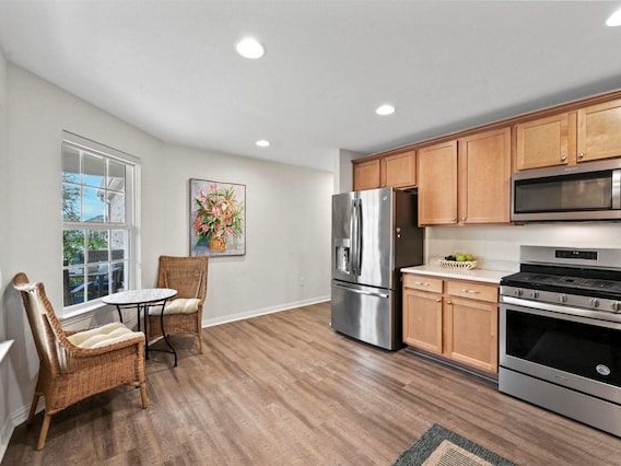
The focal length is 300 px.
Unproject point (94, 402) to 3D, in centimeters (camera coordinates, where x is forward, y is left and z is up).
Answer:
(233, 168, -131)

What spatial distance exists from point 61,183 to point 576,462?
3.96m

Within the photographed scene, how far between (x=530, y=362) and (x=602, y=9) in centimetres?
227

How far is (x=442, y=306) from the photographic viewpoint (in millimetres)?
2921

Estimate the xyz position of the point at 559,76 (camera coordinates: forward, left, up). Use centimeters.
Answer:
(213, -176, 111)

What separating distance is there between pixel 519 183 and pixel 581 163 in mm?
405

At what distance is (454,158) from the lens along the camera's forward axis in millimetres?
3060

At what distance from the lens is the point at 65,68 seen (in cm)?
208

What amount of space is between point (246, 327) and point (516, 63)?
154 inches

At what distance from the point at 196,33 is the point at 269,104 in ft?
3.26

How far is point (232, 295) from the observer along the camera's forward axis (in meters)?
4.41

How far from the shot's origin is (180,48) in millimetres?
1817

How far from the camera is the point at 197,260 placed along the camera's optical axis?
142 inches

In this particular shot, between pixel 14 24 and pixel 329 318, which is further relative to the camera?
pixel 329 318

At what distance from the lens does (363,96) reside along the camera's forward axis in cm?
248

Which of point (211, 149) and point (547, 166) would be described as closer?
point (547, 166)

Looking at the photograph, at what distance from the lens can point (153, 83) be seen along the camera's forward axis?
88.9 inches

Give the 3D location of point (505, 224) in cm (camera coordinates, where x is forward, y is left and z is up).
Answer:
(287, -186, 8)

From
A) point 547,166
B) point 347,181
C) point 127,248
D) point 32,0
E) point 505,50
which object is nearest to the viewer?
point 32,0

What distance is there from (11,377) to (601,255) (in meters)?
4.38

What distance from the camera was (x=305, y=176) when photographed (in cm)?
530

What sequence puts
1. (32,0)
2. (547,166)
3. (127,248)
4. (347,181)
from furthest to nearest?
(347,181)
(127,248)
(547,166)
(32,0)

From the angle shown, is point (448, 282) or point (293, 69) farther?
point (448, 282)
